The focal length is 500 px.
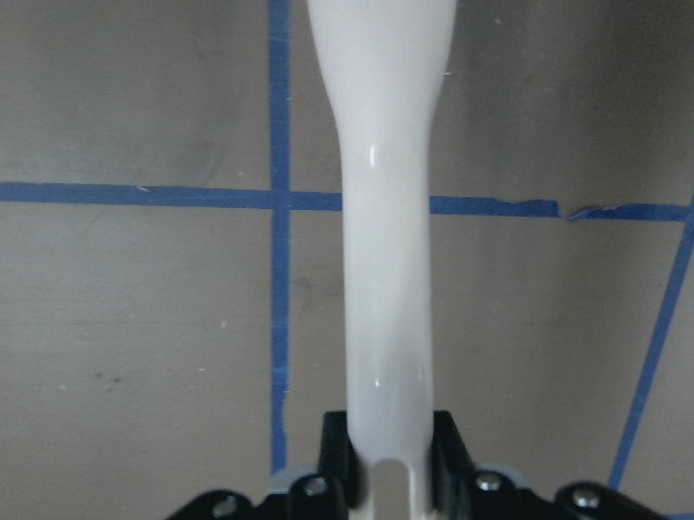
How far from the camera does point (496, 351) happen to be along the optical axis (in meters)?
0.308

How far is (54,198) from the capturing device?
24.9 cm

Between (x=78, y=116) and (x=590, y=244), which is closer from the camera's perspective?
(x=78, y=116)

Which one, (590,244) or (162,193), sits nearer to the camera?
(162,193)

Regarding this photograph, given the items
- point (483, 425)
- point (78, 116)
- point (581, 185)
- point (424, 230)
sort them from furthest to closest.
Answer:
point (483, 425) > point (581, 185) > point (78, 116) > point (424, 230)

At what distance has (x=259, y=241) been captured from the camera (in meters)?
0.267

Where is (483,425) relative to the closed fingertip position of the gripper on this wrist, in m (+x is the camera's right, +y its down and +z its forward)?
(0.075, 0.049, 0.166)

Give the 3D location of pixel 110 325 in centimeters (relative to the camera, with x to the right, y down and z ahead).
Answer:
(-13.0, 3.5, 27.6)

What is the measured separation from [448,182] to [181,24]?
0.489ft

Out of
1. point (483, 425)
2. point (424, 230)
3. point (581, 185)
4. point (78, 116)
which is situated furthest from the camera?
point (483, 425)

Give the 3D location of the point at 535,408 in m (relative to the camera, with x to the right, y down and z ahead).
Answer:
(0.121, 0.096, 0.327)

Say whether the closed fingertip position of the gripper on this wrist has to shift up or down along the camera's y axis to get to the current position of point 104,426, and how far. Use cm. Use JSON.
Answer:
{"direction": "down", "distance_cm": 4.0}

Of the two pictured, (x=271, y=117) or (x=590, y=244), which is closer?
(x=271, y=117)

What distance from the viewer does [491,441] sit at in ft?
1.091

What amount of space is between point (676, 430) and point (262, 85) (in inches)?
13.82

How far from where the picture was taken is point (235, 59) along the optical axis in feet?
0.769

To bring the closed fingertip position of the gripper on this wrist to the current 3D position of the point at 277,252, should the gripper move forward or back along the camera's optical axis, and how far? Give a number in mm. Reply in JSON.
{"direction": "forward", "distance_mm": 110}

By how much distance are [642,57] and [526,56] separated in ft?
0.200

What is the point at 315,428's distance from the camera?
0.314 m

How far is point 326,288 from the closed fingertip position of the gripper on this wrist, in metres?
0.130

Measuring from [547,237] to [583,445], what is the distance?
0.159 meters

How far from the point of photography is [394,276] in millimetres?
130

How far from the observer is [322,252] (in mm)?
273

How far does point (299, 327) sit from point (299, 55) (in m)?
0.144

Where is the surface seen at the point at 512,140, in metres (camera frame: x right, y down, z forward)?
(0.085, -0.063, 0.261)

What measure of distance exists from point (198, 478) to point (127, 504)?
0.163 ft

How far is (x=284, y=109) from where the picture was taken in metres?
0.245
